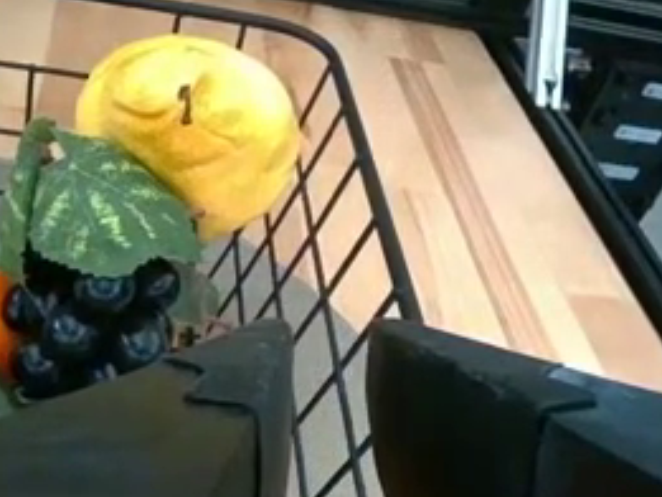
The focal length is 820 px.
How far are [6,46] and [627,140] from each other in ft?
1.798

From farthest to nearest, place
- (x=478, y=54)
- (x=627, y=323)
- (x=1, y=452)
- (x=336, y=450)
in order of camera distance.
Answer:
(x=478, y=54)
(x=627, y=323)
(x=336, y=450)
(x=1, y=452)

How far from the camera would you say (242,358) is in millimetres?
82

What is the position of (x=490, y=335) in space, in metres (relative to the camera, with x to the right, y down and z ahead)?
(0.076, 0.042, 0.409)

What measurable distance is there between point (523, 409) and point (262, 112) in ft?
0.677

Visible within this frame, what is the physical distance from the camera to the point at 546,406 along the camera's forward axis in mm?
65

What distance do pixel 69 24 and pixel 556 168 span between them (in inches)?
13.17

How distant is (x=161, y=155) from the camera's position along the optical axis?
0.832ft

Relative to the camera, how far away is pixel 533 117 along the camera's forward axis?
1.968ft

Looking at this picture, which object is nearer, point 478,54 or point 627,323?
point 627,323

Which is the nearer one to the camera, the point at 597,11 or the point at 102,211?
the point at 102,211

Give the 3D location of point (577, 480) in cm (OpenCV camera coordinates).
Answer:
(1.6, 1.6, 5.8)

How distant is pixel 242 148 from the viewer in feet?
0.847

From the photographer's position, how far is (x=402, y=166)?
501mm

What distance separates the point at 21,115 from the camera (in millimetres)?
444

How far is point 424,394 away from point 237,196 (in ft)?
0.606

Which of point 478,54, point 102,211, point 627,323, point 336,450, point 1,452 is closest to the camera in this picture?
point 1,452

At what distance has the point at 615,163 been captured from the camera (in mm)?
784

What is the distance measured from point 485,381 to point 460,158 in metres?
0.465

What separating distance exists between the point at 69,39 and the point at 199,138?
0.301 m

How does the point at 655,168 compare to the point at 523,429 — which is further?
the point at 655,168

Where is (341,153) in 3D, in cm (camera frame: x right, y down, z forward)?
(0.5, -5.7, 49.5)

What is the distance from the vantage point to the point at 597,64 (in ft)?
2.378
